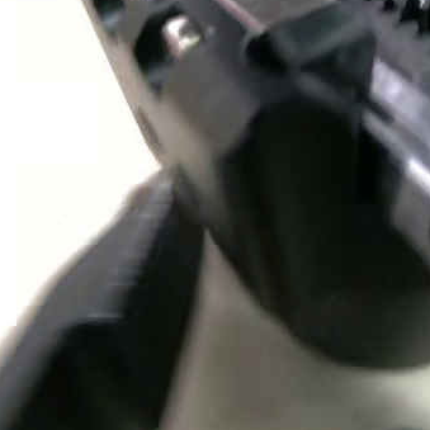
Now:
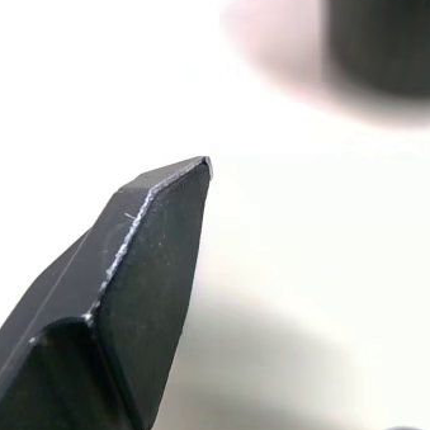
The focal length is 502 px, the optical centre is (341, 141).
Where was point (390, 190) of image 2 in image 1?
out of view
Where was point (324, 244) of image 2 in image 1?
out of view
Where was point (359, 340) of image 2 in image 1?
out of view
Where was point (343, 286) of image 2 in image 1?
out of view
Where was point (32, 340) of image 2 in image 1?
on the gripper
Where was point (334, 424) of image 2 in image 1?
out of view
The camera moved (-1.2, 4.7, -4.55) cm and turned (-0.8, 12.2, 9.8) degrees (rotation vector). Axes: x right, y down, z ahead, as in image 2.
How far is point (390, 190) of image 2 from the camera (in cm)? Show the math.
Match in image 1: out of view, so can't triangulate
Depth ≈ 10.7 cm
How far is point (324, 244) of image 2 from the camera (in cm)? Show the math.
Match in image 1: out of view, so can't triangulate
Depth ≈ 9.8 cm
